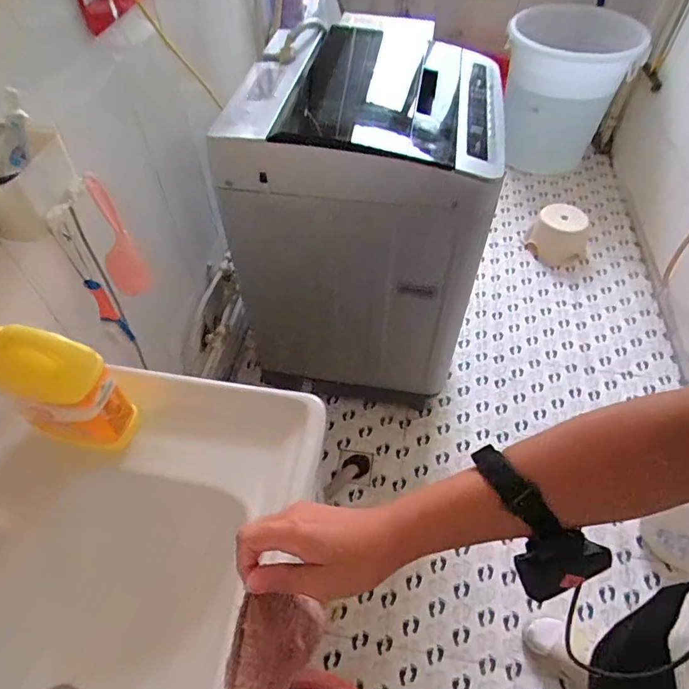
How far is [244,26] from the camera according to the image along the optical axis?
1370 mm

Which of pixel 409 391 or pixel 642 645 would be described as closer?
pixel 642 645

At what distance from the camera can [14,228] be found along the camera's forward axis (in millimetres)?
608

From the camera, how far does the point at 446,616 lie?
114.0 cm

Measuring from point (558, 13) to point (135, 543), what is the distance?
1930mm

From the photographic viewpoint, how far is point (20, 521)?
0.61m

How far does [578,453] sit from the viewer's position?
1.288 feet

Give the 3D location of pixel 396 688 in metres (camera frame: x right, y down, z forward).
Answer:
(0.114, 0.755, 1.061)

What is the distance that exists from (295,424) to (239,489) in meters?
0.11

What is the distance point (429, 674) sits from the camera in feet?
3.53

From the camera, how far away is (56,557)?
63.3cm

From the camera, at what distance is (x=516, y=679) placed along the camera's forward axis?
1.06 m

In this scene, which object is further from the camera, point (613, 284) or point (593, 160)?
point (593, 160)

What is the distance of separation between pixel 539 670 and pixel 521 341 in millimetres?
900

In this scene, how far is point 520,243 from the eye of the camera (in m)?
1.79

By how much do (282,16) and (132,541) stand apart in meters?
1.42

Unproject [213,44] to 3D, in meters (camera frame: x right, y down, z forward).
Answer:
(-0.352, -0.809, 1.277)

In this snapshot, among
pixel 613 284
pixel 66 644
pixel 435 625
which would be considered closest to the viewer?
pixel 66 644

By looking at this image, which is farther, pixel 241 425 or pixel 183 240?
pixel 183 240

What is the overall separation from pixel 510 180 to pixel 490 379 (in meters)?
0.94

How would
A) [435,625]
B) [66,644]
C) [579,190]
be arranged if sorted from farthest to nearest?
[579,190] → [435,625] → [66,644]

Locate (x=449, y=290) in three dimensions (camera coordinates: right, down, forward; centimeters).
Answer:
(25.8, -13.2, 118.0)

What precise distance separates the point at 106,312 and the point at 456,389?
104.0cm
